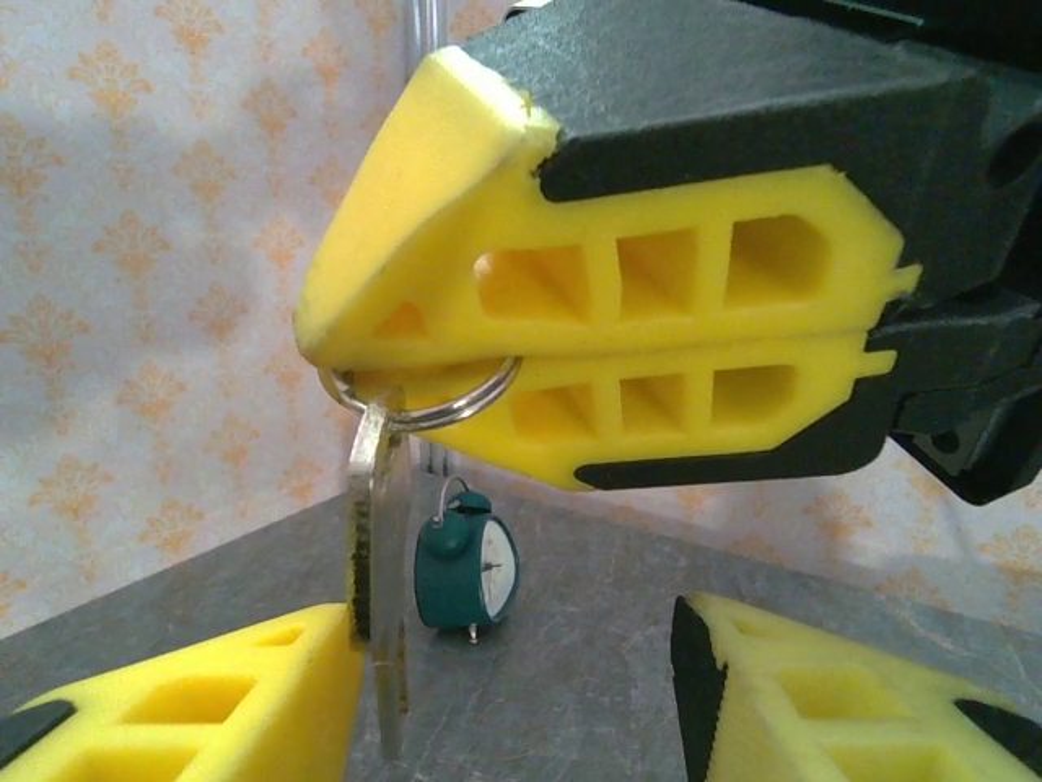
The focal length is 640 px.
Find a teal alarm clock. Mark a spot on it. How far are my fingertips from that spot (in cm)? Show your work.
Where the fingertips would meet: at (521, 629), depth ≈ 9.4 cm
Teal alarm clock: at (468, 566), depth ≈ 45.4 cm
Forward = object depth - fingertip depth = 45.4 - 9.4 = 36.0 cm
Right of the fingertips ≈ -3.3 cm
Down from the fingertips ≈ 8.8 cm
Straight-line distance = sqrt(forward^2 + right^2 + down^2) = sqrt(36.0^2 + (-3.3)^2 + 8.8^2) = 37.2 cm
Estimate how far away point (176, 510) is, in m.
0.578
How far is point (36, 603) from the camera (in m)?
0.490
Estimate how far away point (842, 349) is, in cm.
6.7
